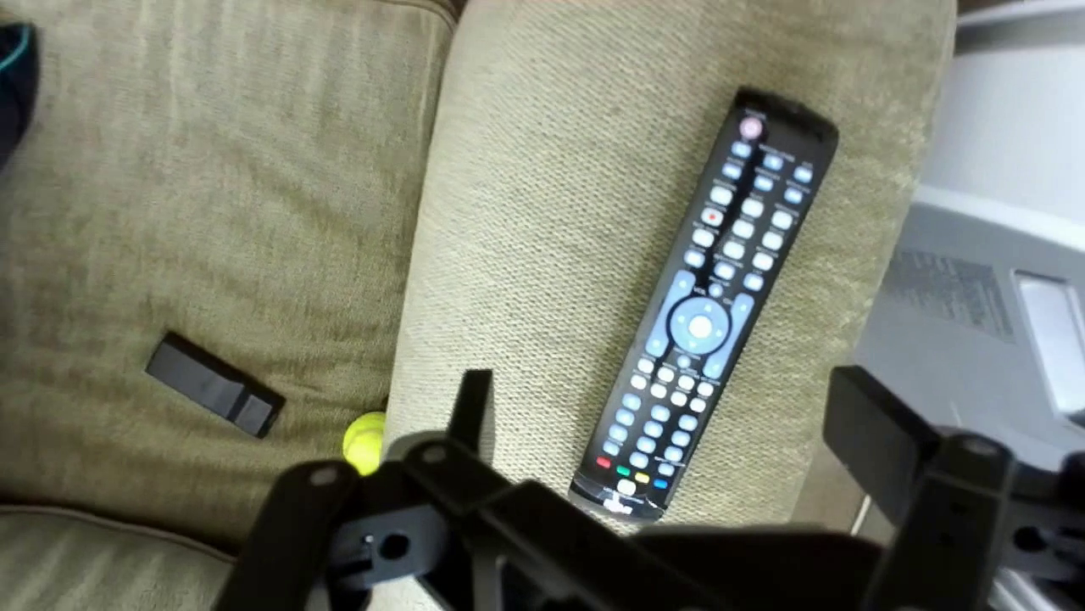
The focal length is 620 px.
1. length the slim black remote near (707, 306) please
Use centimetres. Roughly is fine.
21 cm
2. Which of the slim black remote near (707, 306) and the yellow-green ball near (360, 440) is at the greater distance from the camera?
the yellow-green ball
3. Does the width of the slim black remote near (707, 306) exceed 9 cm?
nope
